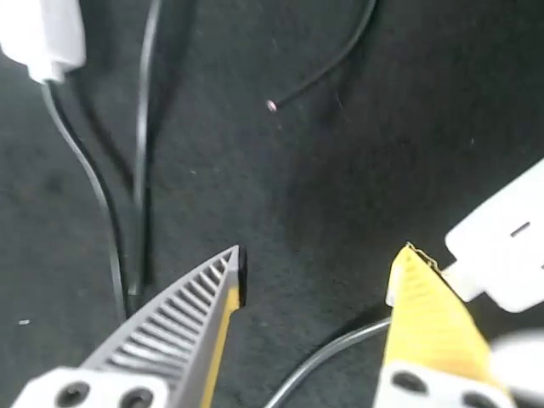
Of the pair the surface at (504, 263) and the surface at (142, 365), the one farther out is the surface at (504, 263).
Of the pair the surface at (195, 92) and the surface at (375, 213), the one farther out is the surface at (195, 92).
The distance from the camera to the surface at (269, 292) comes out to 0.165 m.
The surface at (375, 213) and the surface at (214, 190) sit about 0.070 m from each other.
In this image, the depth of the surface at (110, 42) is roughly 0.189 m.
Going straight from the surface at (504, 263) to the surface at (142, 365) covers 0.110 m.
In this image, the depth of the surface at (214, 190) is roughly 0.172 m.
